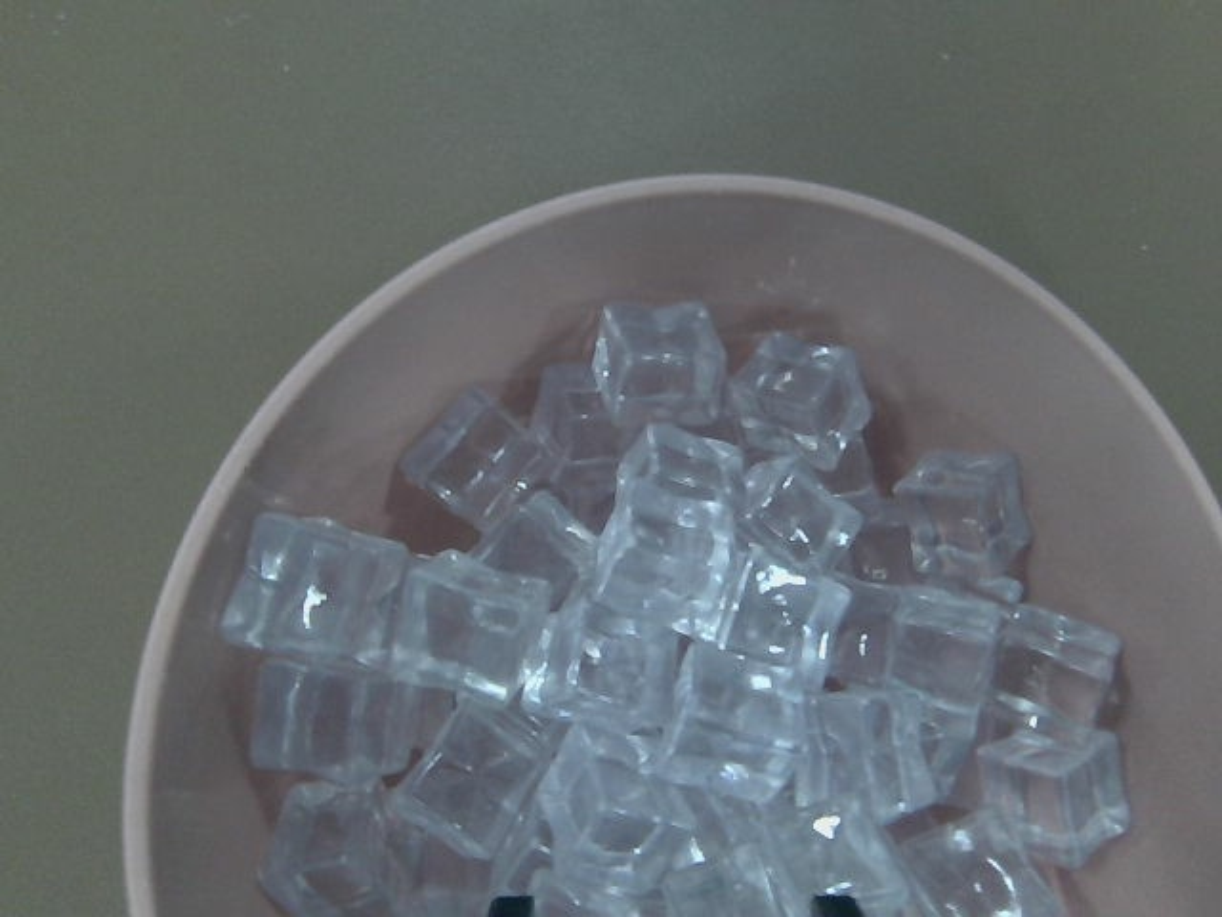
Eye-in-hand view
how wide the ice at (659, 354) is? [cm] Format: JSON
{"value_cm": 2.9}
